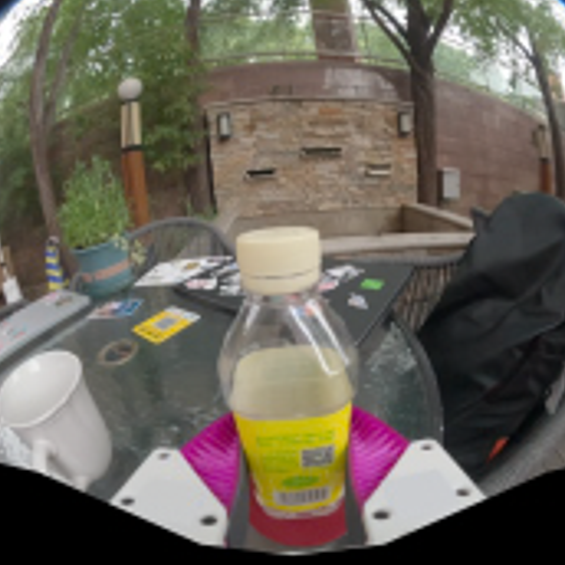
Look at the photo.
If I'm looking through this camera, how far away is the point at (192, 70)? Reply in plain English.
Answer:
I'd estimate 7.3 feet.
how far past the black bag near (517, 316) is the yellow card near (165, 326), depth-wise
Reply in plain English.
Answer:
Looks like 0.4 feet.
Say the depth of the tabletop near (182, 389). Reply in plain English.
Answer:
I'd estimate 0.9 feet.
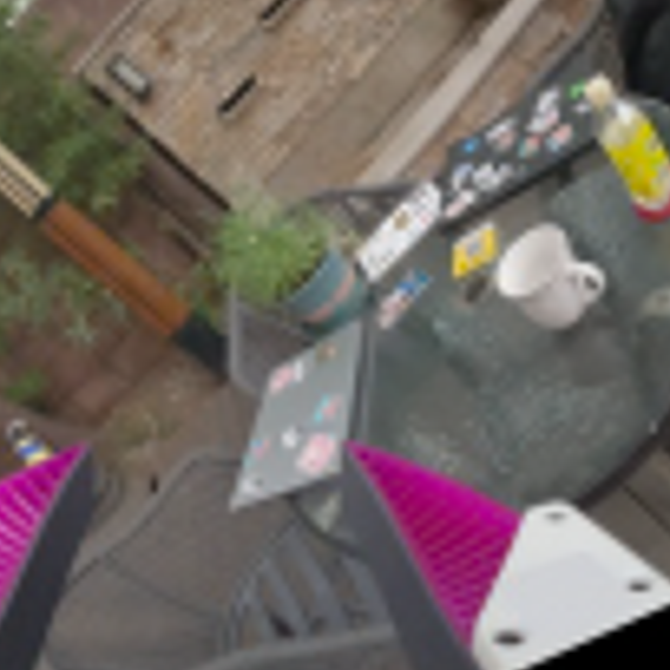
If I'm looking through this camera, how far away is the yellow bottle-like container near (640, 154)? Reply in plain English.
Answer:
I'd estimate 1.9 feet.
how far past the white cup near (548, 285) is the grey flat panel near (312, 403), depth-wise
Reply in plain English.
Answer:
Looks like 1.1 feet.
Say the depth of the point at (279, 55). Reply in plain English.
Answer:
I'd estimate 11.6 feet.
